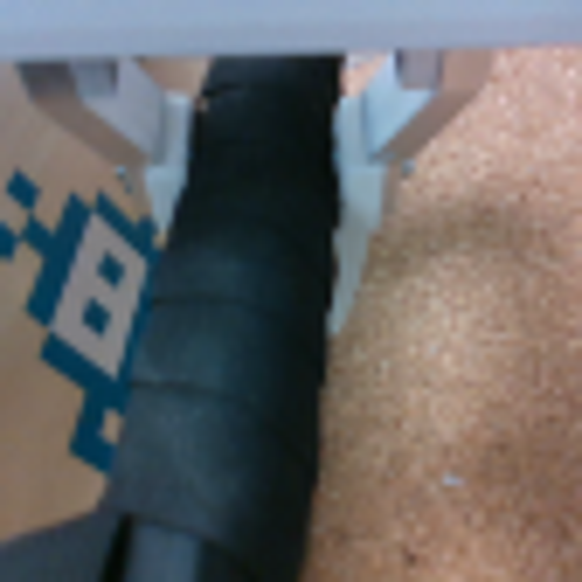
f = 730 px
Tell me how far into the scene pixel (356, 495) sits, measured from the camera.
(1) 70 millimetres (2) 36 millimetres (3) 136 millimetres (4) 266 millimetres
4
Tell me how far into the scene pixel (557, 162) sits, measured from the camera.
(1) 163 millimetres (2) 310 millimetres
2
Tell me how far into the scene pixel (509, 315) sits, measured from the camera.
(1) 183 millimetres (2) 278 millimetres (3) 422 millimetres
2
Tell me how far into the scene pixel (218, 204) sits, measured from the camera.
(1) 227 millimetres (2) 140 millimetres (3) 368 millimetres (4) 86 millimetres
2
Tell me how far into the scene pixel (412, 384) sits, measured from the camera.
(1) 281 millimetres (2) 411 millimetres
1
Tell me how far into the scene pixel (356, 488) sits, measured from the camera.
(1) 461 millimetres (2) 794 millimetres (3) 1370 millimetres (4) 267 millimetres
4
